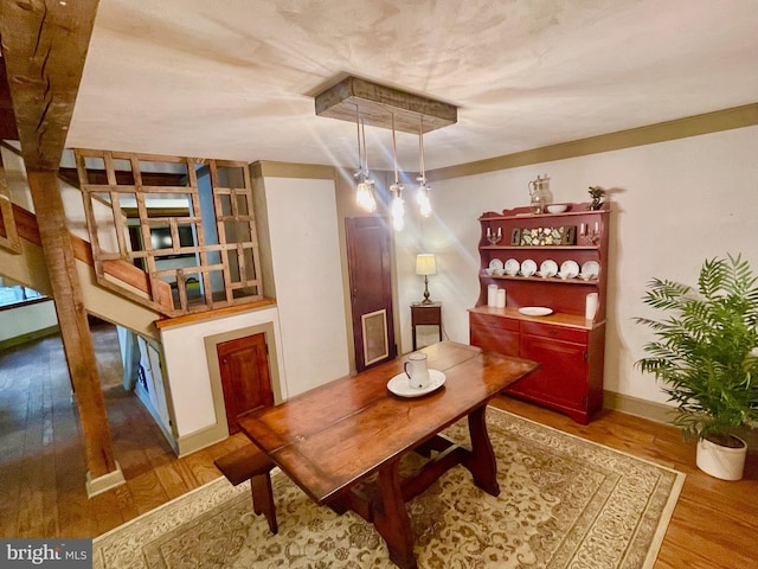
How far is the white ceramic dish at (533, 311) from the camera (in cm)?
347.3
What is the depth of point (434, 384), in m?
2.164
